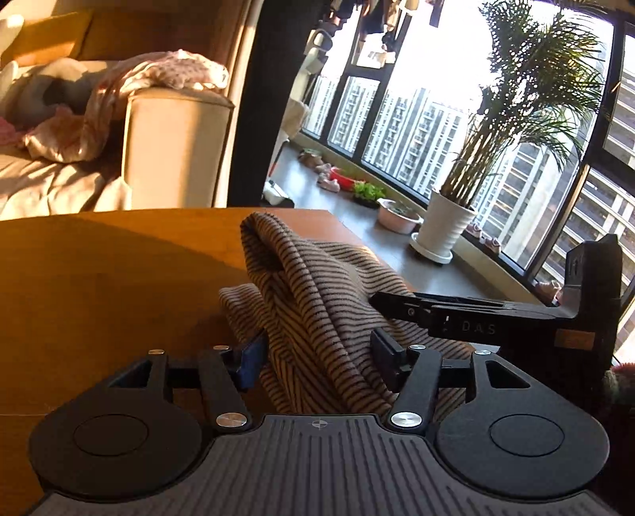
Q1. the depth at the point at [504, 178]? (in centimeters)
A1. I'd estimate 168.9 cm.

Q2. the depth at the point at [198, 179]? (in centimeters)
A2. I'd estimate 63.6 cm.

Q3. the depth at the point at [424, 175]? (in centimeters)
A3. I'd estimate 234.1 cm.

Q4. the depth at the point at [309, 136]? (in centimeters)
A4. I'd estimate 349.0 cm.

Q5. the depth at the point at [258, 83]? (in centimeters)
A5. I'd estimate 98.4 cm.

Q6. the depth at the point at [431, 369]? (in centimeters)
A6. I'd estimate 8.5 cm.

